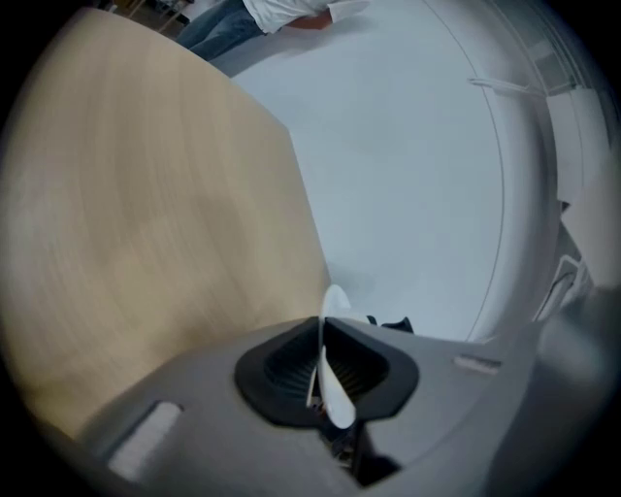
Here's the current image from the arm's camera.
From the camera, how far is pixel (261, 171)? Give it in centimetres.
Approx. 39.1 centimetres
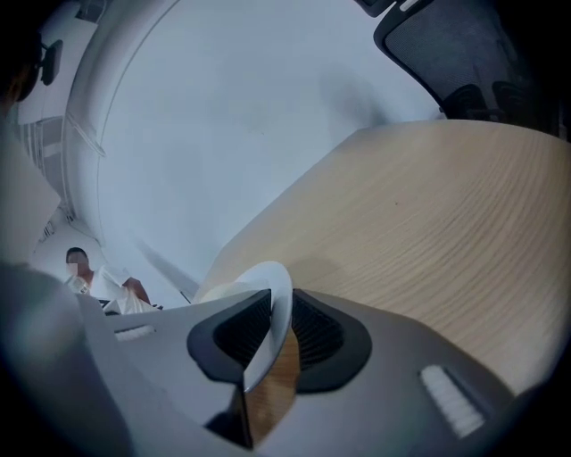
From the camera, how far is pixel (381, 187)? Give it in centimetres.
Approx. 16.7 centimetres
